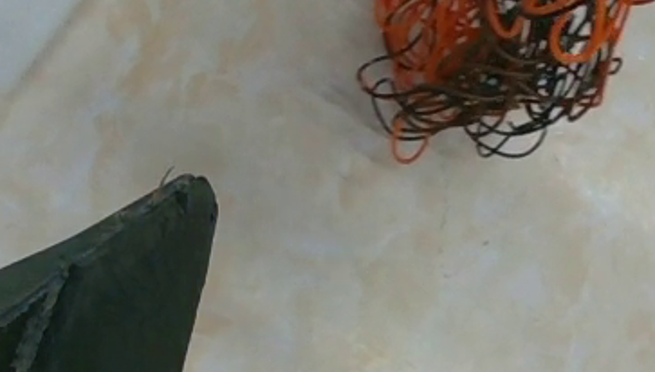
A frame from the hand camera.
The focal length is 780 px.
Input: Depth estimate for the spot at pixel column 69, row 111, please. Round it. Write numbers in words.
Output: thirty centimetres
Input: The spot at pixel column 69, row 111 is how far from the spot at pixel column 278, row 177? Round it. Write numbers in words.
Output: eight centimetres
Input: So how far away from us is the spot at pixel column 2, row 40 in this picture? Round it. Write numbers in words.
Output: twenty-six centimetres
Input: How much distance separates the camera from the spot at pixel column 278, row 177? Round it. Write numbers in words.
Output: thirty-one centimetres
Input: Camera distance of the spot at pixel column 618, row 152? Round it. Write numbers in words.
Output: thirty-three centimetres
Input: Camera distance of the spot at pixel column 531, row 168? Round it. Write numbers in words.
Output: thirty-three centimetres
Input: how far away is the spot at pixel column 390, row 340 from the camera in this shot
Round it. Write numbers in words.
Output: thirty-one centimetres
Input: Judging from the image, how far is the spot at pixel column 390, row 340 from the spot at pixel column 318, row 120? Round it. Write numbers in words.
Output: nine centimetres
